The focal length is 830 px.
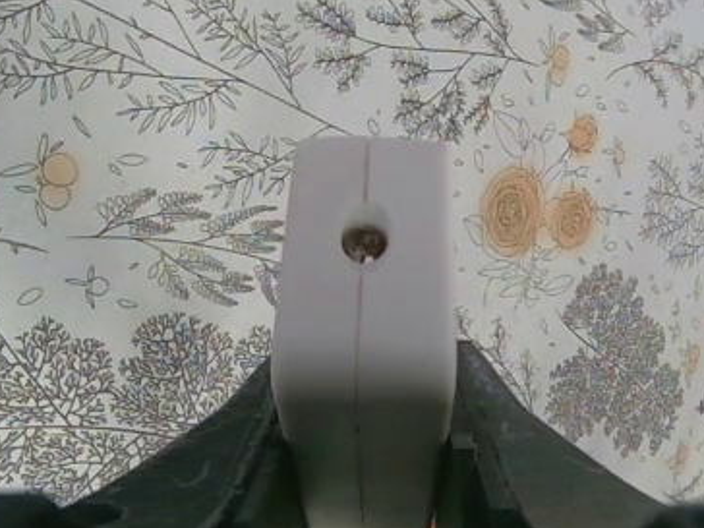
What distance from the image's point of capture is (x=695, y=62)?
0.42m

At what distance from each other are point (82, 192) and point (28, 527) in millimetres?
223

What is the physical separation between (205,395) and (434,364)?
202mm

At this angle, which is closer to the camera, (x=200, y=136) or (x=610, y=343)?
(x=200, y=136)

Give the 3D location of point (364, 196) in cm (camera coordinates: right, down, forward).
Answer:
(0.2, -0.8, 9.9)

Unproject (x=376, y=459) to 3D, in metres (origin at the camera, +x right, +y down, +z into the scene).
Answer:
(0.003, 0.024, 0.104)

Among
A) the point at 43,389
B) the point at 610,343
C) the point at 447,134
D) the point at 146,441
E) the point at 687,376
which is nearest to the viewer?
the point at 43,389

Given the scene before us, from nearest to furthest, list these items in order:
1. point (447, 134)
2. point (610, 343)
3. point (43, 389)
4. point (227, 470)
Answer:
point (227, 470) → point (43, 389) → point (447, 134) → point (610, 343)

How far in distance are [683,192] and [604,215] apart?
6.8 cm

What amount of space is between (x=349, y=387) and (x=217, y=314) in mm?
194

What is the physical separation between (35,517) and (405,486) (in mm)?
78

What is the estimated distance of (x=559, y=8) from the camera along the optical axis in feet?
1.17

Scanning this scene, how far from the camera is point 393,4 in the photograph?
0.30 metres

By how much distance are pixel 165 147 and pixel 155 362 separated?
0.07 metres

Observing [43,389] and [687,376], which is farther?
[687,376]

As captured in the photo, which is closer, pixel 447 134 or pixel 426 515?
pixel 426 515

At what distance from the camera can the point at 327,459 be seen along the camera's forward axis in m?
0.10

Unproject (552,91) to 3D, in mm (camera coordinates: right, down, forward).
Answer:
(88, -76, 360)

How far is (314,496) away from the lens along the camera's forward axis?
113 mm

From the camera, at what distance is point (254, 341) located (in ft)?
0.95

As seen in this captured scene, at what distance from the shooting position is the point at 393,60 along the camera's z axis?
0.31 m

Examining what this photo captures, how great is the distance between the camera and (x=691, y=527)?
0.04 m

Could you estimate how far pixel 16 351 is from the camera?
0.804 ft
